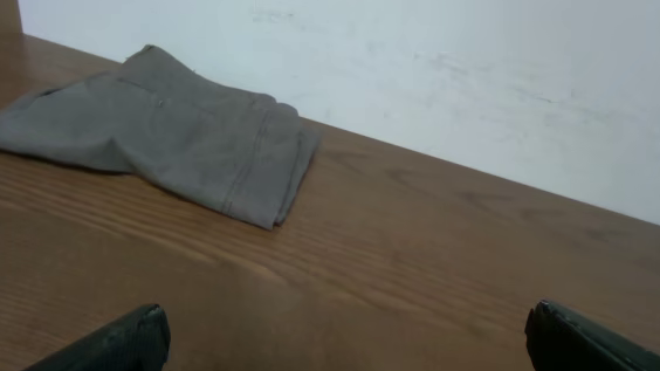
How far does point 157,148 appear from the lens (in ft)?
1.274

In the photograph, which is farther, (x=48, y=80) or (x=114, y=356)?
(x=48, y=80)

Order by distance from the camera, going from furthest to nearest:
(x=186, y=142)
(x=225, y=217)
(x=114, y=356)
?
(x=186, y=142)
(x=225, y=217)
(x=114, y=356)

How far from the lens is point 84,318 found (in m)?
0.250

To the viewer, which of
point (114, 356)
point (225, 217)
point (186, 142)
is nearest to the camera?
point (114, 356)

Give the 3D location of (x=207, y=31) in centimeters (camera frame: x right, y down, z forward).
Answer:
(-17.6, -22.3, 55.8)

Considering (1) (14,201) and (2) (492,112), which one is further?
(2) (492,112)

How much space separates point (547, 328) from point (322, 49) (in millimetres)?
520

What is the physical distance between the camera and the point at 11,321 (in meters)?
0.238

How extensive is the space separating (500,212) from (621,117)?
0.786 feet

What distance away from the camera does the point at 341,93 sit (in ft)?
1.883

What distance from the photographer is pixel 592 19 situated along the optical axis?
1.578 feet

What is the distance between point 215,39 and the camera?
562mm

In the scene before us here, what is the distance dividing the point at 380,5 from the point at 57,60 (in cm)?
45.7

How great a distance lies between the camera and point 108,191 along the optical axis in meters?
0.354

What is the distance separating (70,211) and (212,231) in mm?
113

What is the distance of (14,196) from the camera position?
0.322 meters

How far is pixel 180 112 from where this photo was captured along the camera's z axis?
0.444 metres

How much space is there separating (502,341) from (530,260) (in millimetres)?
149

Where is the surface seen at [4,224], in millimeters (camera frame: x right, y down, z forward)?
(-245, 29, 296)

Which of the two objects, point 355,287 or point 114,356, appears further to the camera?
point 355,287

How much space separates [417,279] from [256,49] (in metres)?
0.400

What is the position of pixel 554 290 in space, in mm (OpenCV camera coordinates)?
(241, 113, 394)
